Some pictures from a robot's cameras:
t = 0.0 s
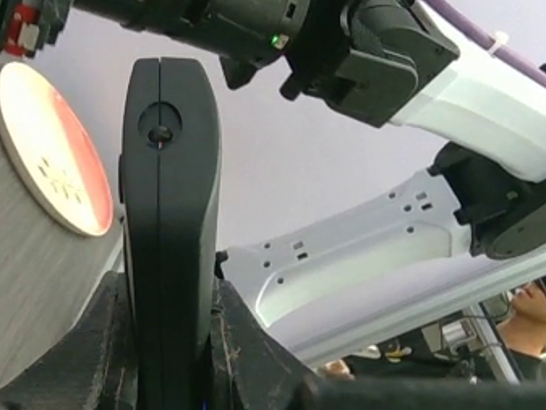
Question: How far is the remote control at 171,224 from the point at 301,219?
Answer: 803 mm

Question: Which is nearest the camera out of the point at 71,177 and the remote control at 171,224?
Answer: the remote control at 171,224

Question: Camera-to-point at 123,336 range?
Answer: 100 mm

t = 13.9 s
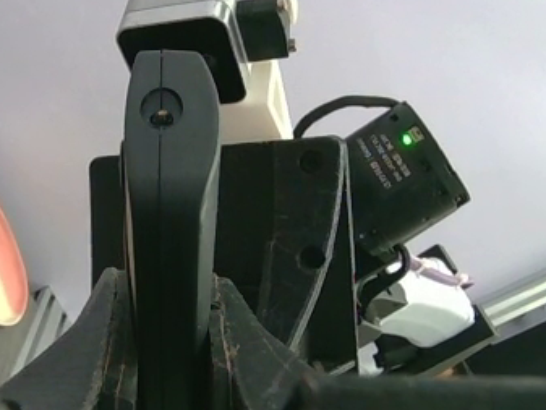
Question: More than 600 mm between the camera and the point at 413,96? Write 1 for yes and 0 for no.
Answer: 1

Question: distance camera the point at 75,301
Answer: 799 mm

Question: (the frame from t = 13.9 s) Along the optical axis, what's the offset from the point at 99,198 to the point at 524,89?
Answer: 596 mm

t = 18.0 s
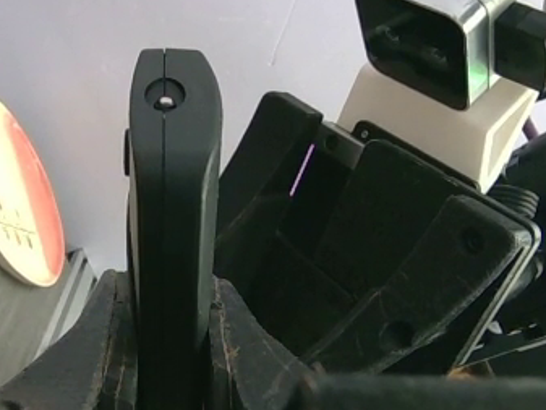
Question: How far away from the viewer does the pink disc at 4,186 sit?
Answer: 593 mm

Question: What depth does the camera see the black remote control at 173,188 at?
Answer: 85 mm

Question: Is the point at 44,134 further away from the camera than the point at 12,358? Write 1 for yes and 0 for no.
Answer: 1

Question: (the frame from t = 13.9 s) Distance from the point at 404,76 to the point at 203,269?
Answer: 729 mm

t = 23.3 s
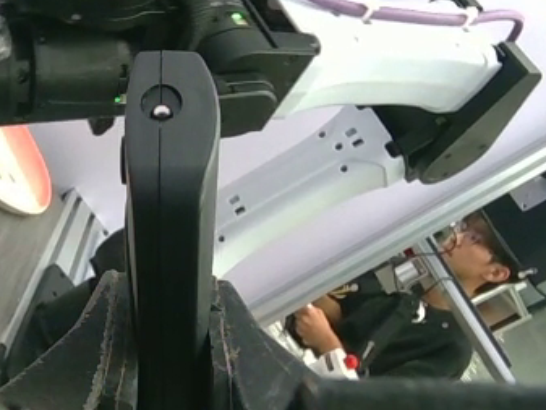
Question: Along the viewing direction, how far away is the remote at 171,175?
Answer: 88 mm

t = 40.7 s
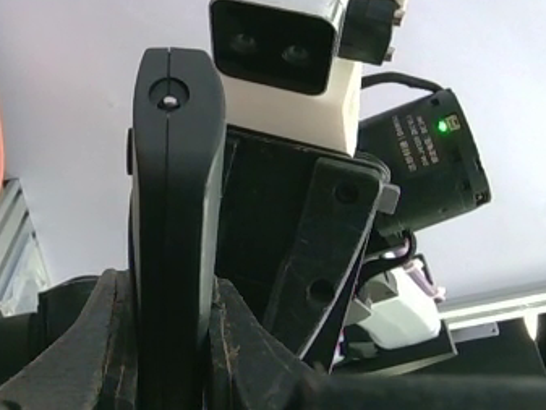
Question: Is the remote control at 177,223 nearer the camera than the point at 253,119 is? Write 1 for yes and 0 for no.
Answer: 1

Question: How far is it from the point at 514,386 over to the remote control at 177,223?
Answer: 59 mm

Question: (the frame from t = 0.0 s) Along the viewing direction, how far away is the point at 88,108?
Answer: 792 mm

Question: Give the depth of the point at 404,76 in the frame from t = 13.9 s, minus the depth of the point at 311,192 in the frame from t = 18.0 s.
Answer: 555 mm

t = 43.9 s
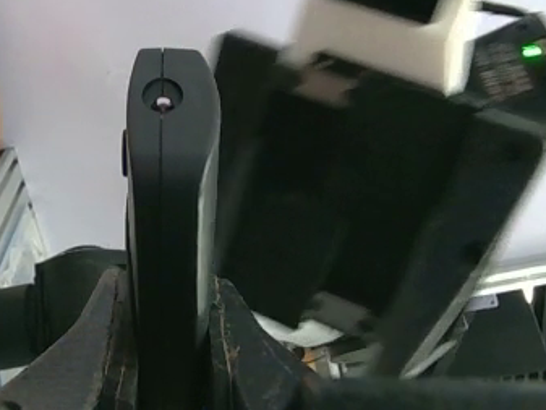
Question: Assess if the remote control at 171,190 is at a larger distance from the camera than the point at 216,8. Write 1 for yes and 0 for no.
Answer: 0

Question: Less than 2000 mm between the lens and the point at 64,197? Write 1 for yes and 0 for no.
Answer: 1

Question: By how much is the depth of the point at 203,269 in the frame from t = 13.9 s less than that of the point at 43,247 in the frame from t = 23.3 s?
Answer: 549 mm

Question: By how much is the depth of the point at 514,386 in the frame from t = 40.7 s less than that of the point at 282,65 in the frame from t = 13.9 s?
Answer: 719 mm

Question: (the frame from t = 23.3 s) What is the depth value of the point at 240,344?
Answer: 98 mm

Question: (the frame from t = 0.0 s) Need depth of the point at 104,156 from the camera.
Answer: 817 mm

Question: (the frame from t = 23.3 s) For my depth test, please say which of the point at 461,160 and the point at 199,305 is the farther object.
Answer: the point at 461,160

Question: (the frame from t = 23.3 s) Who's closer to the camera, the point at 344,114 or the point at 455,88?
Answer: the point at 455,88

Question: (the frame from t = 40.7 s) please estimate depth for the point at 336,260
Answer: 206 mm

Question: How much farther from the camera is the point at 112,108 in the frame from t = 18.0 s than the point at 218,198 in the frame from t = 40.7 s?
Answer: 627 mm

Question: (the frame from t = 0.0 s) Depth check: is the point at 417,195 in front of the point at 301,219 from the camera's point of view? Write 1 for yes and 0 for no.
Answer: 1

